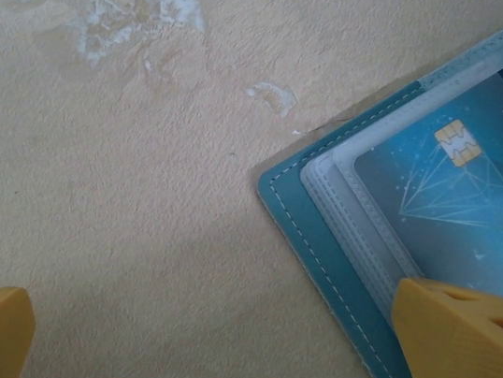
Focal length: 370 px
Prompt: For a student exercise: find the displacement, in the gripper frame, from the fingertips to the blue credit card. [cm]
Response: It needs 6.1 centimeters to the right, 2.7 centimeters up and 1.7 centimeters forward.

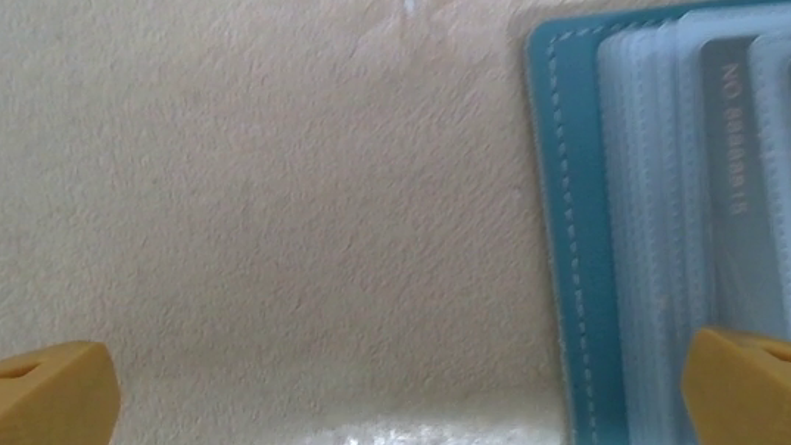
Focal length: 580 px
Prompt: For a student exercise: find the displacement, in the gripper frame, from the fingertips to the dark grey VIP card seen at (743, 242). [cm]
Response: It needs 6.0 centimeters to the right, 1.5 centimeters up and 1.2 centimeters forward.

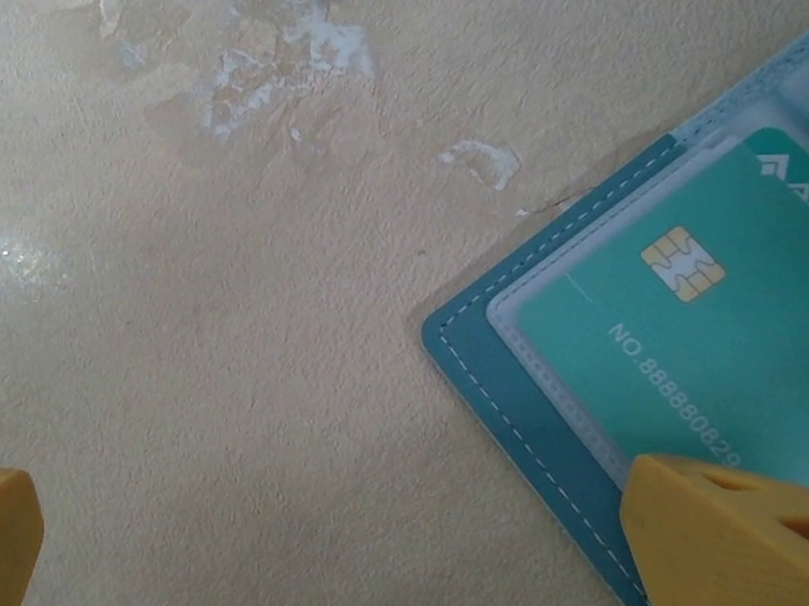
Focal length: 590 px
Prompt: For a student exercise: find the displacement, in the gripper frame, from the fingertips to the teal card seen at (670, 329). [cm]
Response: It needs 5.8 centimeters to the right, 2.0 centimeters up and 1.5 centimeters forward.

